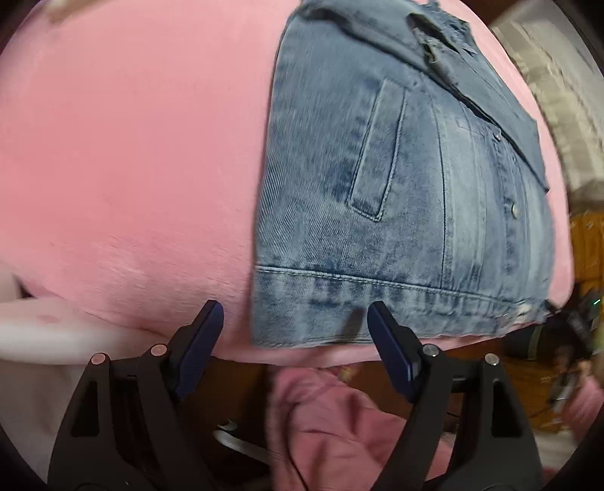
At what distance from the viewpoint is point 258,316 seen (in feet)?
0.414

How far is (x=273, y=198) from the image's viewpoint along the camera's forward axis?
0.434 ft

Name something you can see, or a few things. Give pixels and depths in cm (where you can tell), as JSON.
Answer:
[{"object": "blue denim jacket", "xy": [396, 196], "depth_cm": 15.3}, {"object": "pink plush blanket", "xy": [132, 151]}]

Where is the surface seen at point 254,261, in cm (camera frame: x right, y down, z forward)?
(-2.4, 0.9, 12.8)

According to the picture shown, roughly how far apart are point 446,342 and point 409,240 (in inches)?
4.50

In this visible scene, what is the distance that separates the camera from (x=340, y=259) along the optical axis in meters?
0.136

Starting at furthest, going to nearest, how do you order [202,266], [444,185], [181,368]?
[444,185] → [202,266] → [181,368]

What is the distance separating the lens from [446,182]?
0.170 metres

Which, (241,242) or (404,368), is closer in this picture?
(404,368)

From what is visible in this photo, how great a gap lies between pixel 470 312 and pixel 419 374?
15.6cm

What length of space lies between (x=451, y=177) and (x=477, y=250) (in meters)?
0.074

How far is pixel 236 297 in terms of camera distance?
126 mm

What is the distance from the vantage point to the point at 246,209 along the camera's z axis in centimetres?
12.9

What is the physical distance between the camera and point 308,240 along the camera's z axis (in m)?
0.133

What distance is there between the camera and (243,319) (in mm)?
129

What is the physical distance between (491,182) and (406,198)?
6.34 inches

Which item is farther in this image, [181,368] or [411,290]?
[411,290]

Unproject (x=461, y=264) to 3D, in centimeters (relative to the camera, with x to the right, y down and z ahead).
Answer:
(14.0, 1.7, 16.4)
